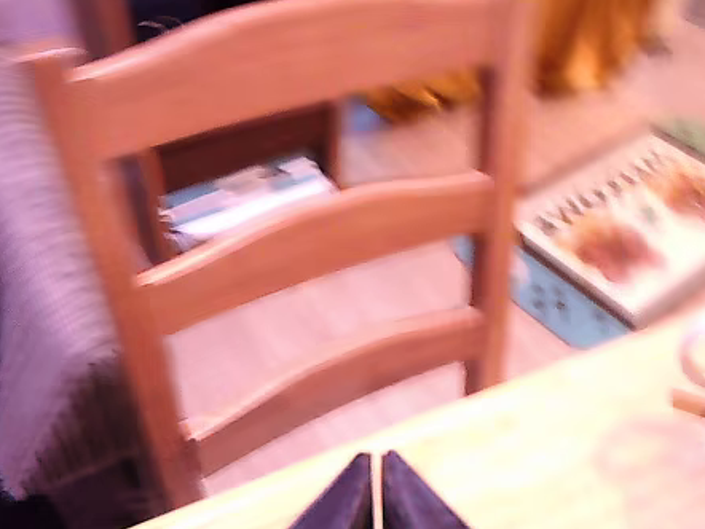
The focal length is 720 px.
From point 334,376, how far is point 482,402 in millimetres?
189

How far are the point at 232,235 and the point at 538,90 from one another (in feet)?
5.73

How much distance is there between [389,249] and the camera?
0.55 metres

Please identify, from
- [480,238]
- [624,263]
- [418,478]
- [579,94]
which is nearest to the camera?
[418,478]

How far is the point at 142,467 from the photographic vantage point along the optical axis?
70.9 cm

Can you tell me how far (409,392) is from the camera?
1322mm

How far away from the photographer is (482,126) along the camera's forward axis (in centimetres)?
54.0

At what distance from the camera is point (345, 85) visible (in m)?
0.47

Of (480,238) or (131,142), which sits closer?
(131,142)

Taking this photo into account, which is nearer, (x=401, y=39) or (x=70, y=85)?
(x=70, y=85)

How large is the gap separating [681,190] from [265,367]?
43.00 inches

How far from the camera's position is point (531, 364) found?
136.5 centimetres

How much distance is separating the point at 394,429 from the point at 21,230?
47.3 cm

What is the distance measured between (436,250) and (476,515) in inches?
48.64

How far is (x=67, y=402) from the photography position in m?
0.61

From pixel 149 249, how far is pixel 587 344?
87.8 cm

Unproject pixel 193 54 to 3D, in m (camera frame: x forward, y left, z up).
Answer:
(0.412, 0.089, 0.117)

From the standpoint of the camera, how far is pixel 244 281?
0.50 meters

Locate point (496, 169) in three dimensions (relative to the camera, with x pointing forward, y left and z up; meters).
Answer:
(0.551, -0.109, 0.071)

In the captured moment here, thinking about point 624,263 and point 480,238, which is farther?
point 624,263

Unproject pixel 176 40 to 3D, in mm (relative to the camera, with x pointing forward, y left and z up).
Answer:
(414, 99, 125)

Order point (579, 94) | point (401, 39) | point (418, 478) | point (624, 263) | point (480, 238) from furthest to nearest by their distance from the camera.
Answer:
point (579, 94)
point (624, 263)
point (480, 238)
point (401, 39)
point (418, 478)

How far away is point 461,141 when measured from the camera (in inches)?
73.67
